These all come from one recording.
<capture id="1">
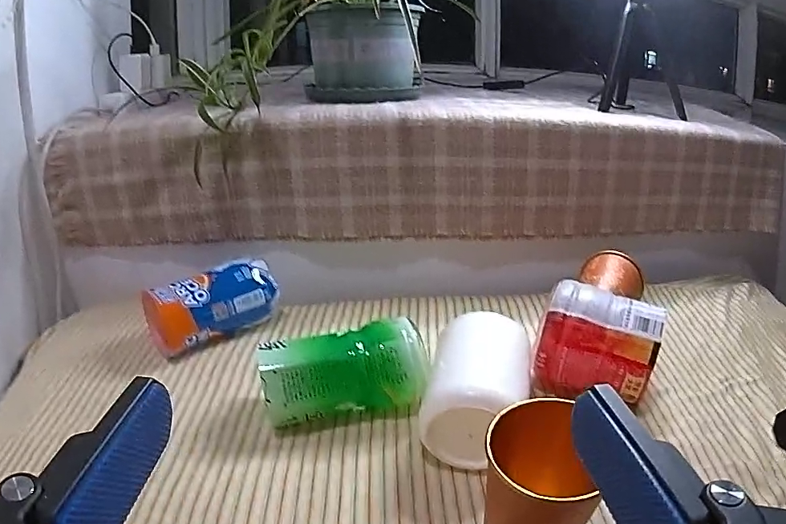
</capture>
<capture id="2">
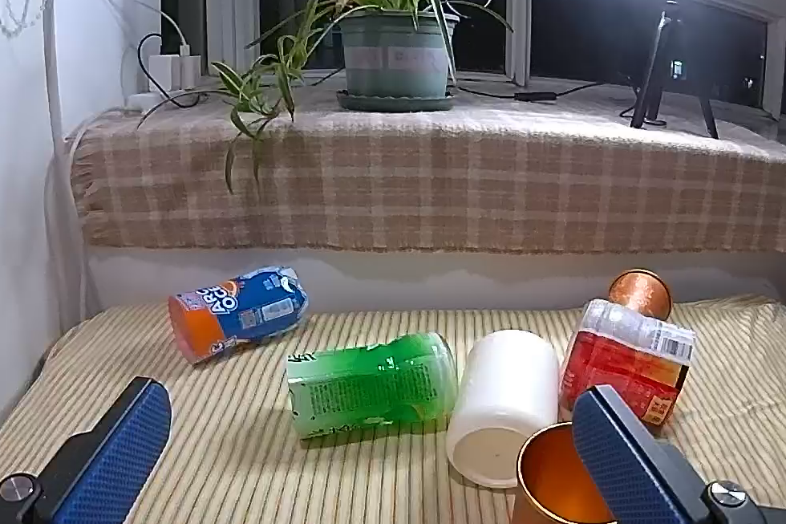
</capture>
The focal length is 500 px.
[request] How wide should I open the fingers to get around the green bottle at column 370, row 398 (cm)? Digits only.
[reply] 5.8
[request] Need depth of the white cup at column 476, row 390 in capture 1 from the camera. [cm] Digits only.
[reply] 28.0
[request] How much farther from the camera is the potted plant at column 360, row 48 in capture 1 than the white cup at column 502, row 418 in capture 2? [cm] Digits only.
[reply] 25.9
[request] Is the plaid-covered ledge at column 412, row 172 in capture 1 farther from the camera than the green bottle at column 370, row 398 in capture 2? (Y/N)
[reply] Y
